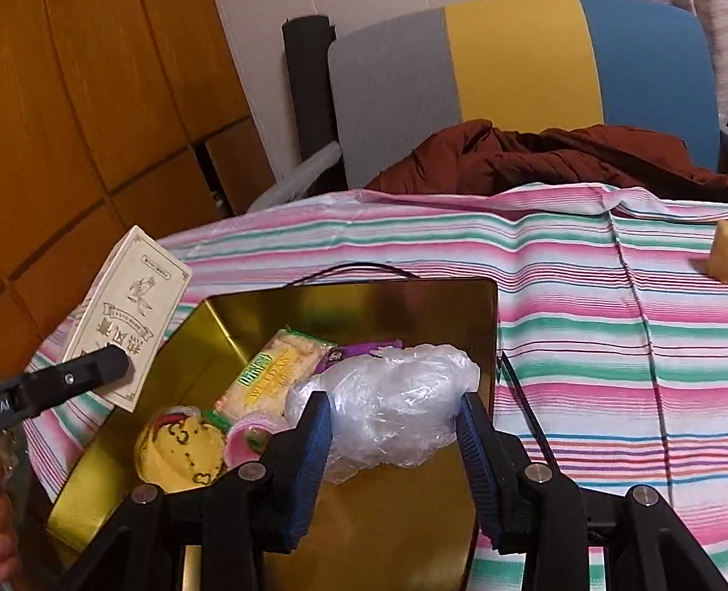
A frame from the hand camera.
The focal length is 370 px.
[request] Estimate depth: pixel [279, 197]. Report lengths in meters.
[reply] roughly 0.805 meters
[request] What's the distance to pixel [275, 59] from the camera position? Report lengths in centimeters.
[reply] roughly 119.4 centimeters
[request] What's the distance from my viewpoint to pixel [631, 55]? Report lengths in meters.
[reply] roughly 0.595 meters
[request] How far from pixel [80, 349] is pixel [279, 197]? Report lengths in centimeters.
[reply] roughly 69.3 centimeters
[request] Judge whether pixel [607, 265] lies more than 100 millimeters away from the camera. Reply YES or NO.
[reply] YES
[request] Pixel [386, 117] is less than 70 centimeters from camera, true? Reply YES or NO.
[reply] NO
